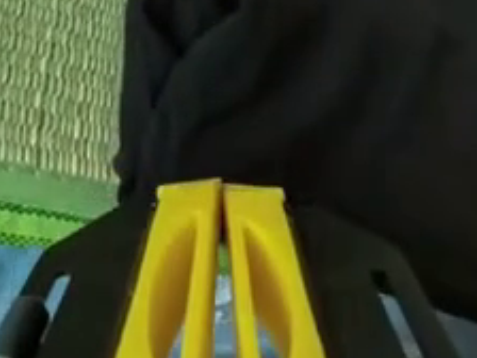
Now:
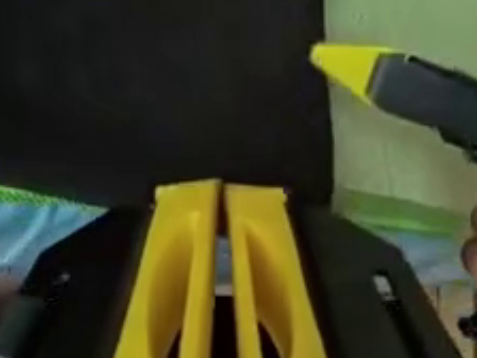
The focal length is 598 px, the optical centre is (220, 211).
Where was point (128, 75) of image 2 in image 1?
[408, 189]
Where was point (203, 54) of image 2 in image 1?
[458, 168]
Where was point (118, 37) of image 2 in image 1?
[399, 158]
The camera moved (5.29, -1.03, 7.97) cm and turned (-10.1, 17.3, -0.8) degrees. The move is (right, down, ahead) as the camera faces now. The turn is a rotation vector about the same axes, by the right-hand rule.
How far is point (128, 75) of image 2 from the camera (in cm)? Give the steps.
Match in image 1: (408, 189)
Lens distortion: too large to triangulate
Estimated depth ≈ 30.1 cm
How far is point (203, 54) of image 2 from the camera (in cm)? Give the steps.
Match in image 1: (458, 168)
Lens distortion: too large to triangulate
Estimated depth ≈ 34.4 cm
